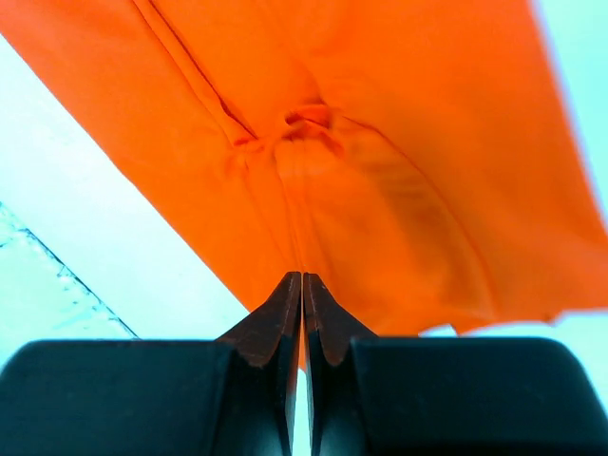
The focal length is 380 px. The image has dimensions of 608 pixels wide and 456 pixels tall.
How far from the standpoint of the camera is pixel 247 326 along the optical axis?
0.089 metres

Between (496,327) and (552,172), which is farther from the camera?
(496,327)

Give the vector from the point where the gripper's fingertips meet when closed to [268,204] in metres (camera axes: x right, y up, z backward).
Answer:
(-0.021, 0.035, -0.089)

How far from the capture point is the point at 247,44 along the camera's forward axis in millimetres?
202

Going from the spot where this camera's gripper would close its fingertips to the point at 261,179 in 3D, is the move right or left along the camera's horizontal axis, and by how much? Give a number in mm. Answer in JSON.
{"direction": "left", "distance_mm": 24}

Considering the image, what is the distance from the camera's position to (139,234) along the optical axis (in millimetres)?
283

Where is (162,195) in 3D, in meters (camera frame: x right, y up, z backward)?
(-0.092, 0.021, -0.250)

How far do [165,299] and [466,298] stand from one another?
0.777ft

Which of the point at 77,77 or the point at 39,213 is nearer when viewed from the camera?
the point at 77,77

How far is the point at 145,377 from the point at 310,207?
209 mm

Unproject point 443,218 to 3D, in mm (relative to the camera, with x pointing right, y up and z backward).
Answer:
(90, 5, -235)

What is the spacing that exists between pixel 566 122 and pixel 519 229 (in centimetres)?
6.8

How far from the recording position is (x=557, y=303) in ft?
0.860

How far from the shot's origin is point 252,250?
265mm

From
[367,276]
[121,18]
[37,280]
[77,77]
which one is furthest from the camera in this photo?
[37,280]

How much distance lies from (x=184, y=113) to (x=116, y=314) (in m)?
0.212

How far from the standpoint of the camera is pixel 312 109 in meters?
0.210

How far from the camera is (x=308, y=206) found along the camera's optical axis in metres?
0.237

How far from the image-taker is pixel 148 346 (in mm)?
34

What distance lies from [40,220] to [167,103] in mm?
160

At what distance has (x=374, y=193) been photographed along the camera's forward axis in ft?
0.756

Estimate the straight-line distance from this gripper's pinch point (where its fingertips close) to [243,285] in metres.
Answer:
0.144

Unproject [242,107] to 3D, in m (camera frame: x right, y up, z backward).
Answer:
(-0.034, 0.070, -0.220)

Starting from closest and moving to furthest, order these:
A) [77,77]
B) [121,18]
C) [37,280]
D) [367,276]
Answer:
[121,18] → [77,77] → [367,276] → [37,280]

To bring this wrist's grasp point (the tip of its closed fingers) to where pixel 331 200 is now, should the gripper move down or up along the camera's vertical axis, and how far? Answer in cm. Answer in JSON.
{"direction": "up", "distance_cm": 3.7}

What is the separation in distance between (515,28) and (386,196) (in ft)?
0.351

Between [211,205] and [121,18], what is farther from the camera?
[211,205]
